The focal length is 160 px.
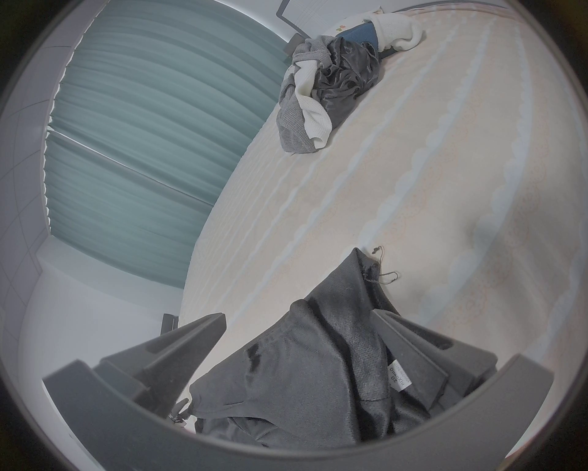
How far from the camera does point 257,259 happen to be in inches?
10.85

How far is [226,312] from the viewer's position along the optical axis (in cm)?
30.3

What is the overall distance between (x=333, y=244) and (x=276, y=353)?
0.429 feet

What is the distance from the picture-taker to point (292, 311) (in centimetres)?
14.2

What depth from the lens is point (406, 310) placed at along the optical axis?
0.088 meters

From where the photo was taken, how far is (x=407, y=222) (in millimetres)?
108

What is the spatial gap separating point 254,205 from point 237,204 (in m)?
0.192

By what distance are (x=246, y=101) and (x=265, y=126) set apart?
573 mm

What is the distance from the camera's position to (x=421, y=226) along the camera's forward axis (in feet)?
0.322

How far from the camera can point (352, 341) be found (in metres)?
0.097

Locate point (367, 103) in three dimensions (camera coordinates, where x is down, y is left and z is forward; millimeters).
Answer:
(-209, -117, 192)

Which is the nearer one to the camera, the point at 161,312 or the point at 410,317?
the point at 410,317

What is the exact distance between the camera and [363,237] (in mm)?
135

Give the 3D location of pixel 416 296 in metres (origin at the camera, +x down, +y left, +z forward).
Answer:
(0.040, -0.082, 0.087)

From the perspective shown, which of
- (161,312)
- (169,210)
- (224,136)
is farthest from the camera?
(161,312)

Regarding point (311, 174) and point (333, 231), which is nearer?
point (333, 231)

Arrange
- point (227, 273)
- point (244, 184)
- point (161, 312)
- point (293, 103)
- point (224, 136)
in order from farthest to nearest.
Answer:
point (161, 312) > point (224, 136) > point (244, 184) > point (227, 273) > point (293, 103)

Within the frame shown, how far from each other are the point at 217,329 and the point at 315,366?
0.282ft

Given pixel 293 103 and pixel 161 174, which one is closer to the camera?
pixel 293 103

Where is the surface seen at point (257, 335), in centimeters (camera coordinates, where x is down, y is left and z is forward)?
(13.9, 5.0, 19.8)

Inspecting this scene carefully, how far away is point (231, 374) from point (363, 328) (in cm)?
23.1

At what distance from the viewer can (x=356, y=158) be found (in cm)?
17.4

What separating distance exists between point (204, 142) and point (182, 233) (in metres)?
1.087
